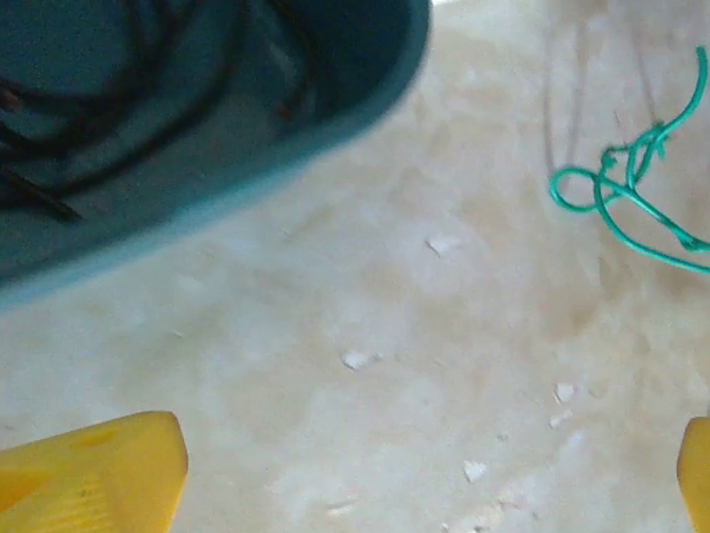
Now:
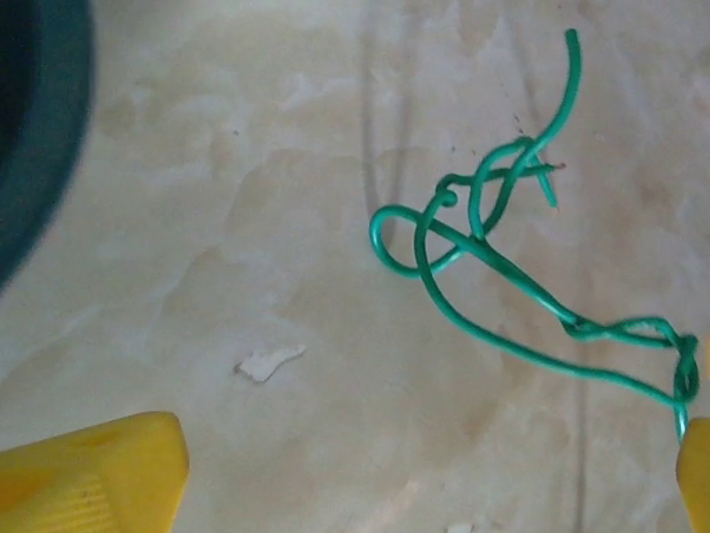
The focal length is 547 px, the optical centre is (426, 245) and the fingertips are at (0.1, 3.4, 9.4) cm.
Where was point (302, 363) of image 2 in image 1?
[466, 249]
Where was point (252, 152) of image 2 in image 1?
[442, 112]
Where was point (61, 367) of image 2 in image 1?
[331, 219]
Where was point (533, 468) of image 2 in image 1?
[620, 362]
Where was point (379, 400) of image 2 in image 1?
[514, 284]
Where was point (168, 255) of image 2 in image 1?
[390, 166]
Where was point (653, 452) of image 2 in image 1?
out of view
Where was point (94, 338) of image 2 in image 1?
[349, 206]
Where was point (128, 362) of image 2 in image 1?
[365, 223]
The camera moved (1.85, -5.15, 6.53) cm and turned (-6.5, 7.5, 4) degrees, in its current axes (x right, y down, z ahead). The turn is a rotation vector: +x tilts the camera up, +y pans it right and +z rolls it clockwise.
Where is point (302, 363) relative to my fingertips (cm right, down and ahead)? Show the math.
In image 1: (466, 249)
Lens distortion: small
Without the rotation = (466, 249) rotated by (6.5, -7.5, -4) degrees = (392, 186)
Disparity in y = 186 − 363 = -177 px
Pixels from centre = 186 − 245 = -59 px
Depth = (focal length × move down − pixels from centre × move ahead) / disparity = (547 × (-5.15) − (-59) × 6.53) / (-177) = (-2817.05 − (-385.27)) / (-177) = -2431.78 / (-177) = 13.7 cm
Right of the camera = (x − centre x) × depth / focal length = (302 − 426) × 13.7 / 547 = -3.1 cm
Down from the camera = (y − centre y) × depth / focal length = (363 − 245) × 13.7 / 547 = 3.0 cm
From the fingertips = (right, down, depth) − fingertips = (-3.1, 3.0, 13.7) − (0.1, 3.4, 9.4) = (-3.2, -0.4, 4.3) cm
Between the fingers? no
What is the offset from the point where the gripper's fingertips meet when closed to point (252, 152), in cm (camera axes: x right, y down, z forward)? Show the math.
In image 1: (442, 112)
Lens distortion: small
Without the rotation = (442, 112) rotated by (6.5, -7.5, -4) degrees = (358, 45)
Disparity in y = 45 − 152 = -107 px
Pixels from centre = 45 − 245 = -200 px
Depth = (focal length × move down − pixels from centre × move ahead) / disparity = (547 × (-5.15) − (-200) × 6.53) / (-107) = (-2817.05 − (-1306)) / (-107) = -1511.05 / (-107) = 14.1 cm
Right of the camera = (x − centre x) × depth / focal length = (252 − 426) × 14.1 / 547 = -4.5 cm
Down from the camera = (y − centre y) × depth / focal length = (152 − 245) × 14.1 / 547 = -2.4 cm
From the fingertips = (right, down, depth) − fingertips = (-4.5, -2.4, 14.1) − (0.1, 3.4, 9.4) = (-4.6, -5.8, 4.7) cm
Between the fingers? no
